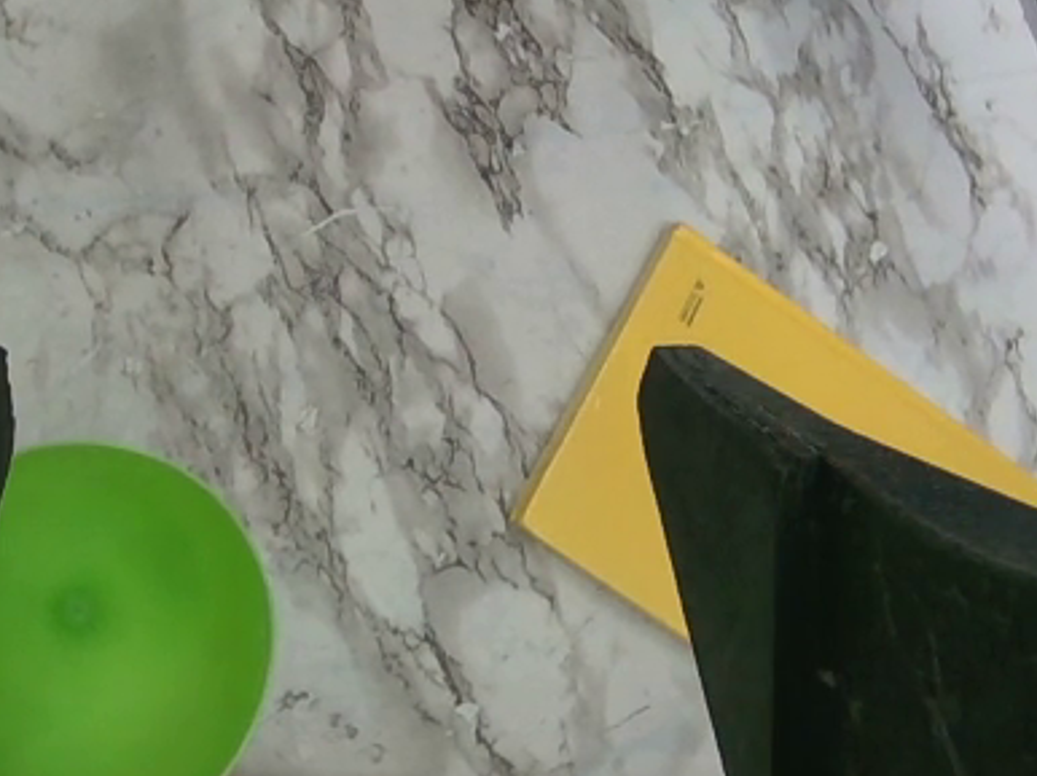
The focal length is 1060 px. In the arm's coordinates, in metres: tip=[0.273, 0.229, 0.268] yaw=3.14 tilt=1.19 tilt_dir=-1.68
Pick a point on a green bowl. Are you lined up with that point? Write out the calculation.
Green bowl: pixel (111, 680)
Going straight down, the gripper lands at: (163, 486)
Offset right in the picture ≈ -0.018 m
Offset up in the picture ≈ -0.057 m
Picture right, in the arm's axes = (cos(yaw), sin(yaw)) = (cos(3.14), sin(3.14)) = (-1.000, 0.002)
Picture up, in the arm's axes = (-sin(yaw), cos(yaw)) = (-0.002, -1.000)
Move = offset right × picture right + offset up × picture up = -0.018 × (-1.000, 0.002) + (-0.057) × (-0.002, -1.000) = (0.018, 0.057) m
Target = tip + move = (0.273, 0.229) + (0.018, 0.057) = (0.291, 0.286) m
Length of the move = √(0.018² + 0.057²) = 0.060 m
Lined up (within 0.02 m)? 0.060 ≥ 0.02, so no
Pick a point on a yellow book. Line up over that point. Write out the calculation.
Yellow book: pixel (589, 506)
Going straight down, the gripper lands at: (163, 486)
Offset right in the picture ≈ 0.162 m
Offset up in the picture ≈ -0.007 m
Picture right, in the arm's axes = (cos(yaw), sin(yaw)) = (cos(3.14), sin(3.14)) = (-1.000, 0.002)
Picture up, in the arm's axes = (-sin(yaw), cos(yaw)) = (-0.002, -1.000)
Move = offset right × picture right + offset up × picture up = 0.162 × (-1.000, 0.002) + (-0.007) × (-0.002, -1.000) = (-0.162, 0.007) m
Target = tip + move = (0.273, 0.229) + (-0.162, 0.007) = (0.111, 0.236) m
Length of the move = √((-0.162)² + 0.007²) = 0.162 m
Lined up already (within 0.02 m)? 0.162 ≥ 0.02, so no
